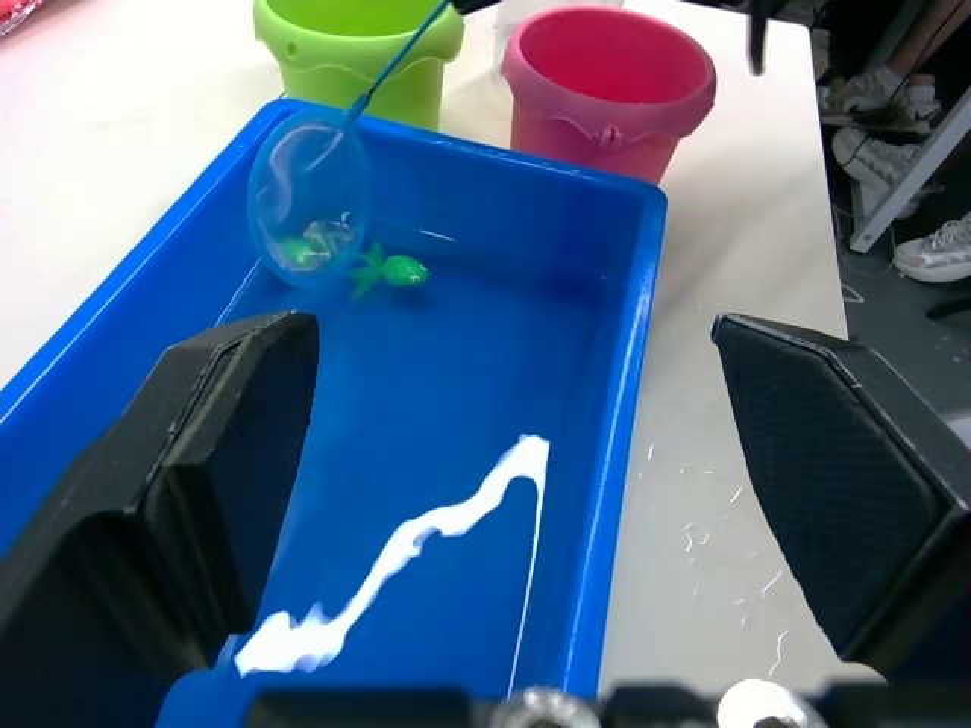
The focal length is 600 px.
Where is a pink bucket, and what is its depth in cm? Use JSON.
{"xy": [612, 84], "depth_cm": 34.3}
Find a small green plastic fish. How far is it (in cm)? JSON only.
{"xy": [399, 272], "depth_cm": 29.1}
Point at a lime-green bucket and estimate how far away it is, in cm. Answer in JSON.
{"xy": [331, 46], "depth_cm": 27.7}
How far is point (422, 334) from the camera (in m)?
0.286
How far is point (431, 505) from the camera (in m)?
0.238
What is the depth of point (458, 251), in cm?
30.9
